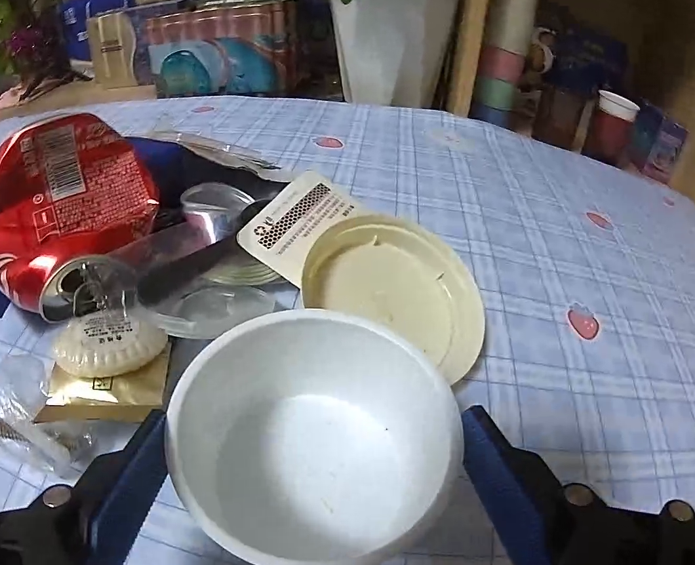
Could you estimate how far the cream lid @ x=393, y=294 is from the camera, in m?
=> 0.204 m
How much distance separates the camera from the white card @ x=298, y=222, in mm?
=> 208 mm
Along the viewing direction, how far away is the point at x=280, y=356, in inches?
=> 5.1 in
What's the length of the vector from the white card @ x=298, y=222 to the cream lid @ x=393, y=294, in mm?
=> 61 mm
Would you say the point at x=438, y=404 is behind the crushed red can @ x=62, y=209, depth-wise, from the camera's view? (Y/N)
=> N
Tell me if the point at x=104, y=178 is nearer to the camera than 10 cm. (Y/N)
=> N
